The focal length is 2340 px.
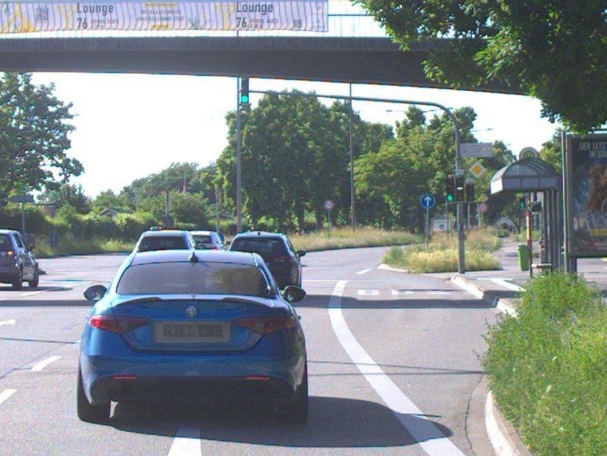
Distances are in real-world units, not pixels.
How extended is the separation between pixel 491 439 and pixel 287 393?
178 centimetres

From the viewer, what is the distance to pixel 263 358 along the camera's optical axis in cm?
1790

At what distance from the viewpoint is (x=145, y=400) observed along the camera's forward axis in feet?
58.8

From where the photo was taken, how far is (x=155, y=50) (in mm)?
55963

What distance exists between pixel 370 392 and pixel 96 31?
109ft

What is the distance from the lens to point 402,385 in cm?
2474

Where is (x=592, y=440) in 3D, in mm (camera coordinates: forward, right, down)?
(13683, 1676, 1225)

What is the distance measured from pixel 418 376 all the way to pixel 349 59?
31505 millimetres

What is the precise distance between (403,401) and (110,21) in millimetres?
34509

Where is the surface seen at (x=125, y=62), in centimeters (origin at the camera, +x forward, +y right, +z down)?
(5714, -435, -402)

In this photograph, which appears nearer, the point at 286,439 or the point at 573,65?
the point at 286,439

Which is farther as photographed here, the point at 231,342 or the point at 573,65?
the point at 573,65

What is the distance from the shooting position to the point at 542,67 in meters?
23.2

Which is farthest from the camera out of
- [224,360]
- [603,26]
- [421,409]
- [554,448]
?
[603,26]

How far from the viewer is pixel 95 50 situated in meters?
55.8

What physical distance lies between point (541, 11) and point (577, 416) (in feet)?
26.1

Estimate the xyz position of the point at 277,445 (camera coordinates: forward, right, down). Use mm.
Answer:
(17923, -197, 1653)

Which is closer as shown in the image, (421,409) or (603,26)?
(421,409)

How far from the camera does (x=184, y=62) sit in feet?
187

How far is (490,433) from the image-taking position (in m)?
19.0

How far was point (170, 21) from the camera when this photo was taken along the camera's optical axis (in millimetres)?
55659

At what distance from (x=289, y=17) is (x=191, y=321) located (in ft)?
125

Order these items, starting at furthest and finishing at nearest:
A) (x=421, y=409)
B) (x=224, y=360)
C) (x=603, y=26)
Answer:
1. (x=603, y=26)
2. (x=421, y=409)
3. (x=224, y=360)
